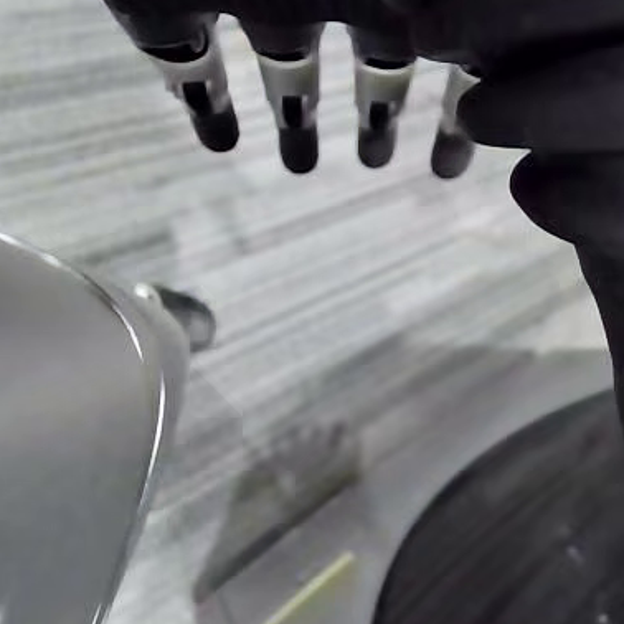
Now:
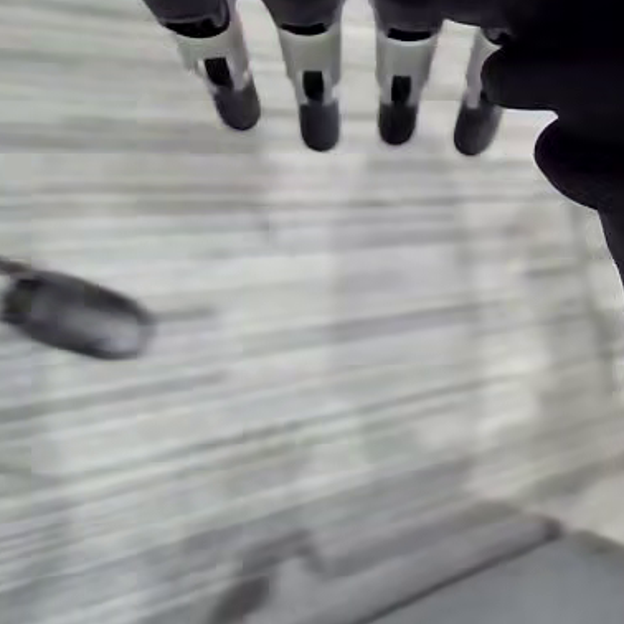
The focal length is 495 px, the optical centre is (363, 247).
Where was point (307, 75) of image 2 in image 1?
on the gripper
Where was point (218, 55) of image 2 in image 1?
on the gripper
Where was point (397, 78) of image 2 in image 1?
on the gripper
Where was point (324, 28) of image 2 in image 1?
on the gripper
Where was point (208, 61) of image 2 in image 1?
on the gripper
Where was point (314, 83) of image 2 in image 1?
on the gripper
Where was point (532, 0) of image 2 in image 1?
on the gripper
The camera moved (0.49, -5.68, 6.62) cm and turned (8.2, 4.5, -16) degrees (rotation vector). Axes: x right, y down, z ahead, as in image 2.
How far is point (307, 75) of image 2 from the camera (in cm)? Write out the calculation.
Match in image 1: it moves with the camera, so can't triangulate
Depth ≈ 14.6 cm
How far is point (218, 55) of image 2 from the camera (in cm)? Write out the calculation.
Match in image 1: it moves with the camera, so can't triangulate
Depth ≈ 12.8 cm
